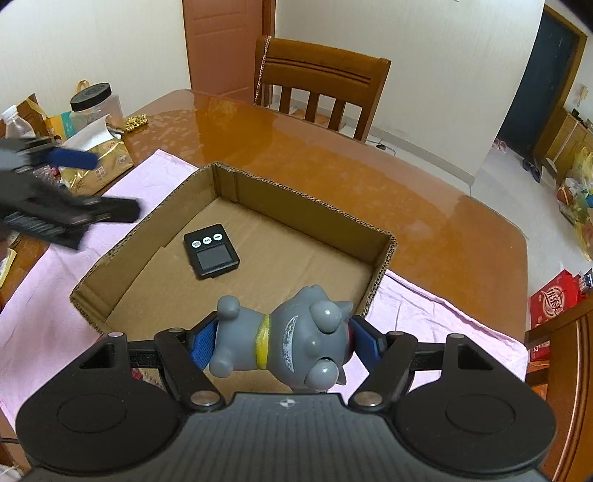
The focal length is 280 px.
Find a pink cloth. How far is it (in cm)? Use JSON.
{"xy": [402, 307], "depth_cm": 30.8}
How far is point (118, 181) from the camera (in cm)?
41.6
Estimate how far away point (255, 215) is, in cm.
36.5
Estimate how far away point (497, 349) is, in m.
0.268
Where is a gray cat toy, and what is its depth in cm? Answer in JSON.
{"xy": [303, 342], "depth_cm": 10.4}
